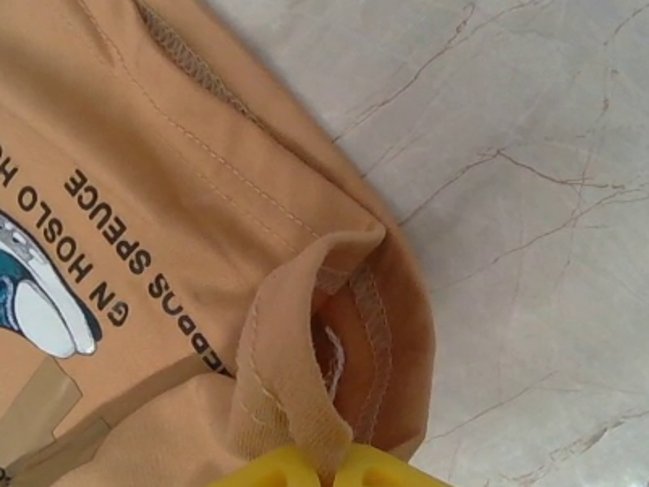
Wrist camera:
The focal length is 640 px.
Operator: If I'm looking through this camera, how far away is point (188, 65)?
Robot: 16 centimeters
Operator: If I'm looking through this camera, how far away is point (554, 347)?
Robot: 14 centimeters
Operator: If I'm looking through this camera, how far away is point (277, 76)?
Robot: 16 centimeters
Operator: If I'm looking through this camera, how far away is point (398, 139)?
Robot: 15 centimeters
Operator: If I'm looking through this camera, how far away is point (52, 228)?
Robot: 18 centimeters
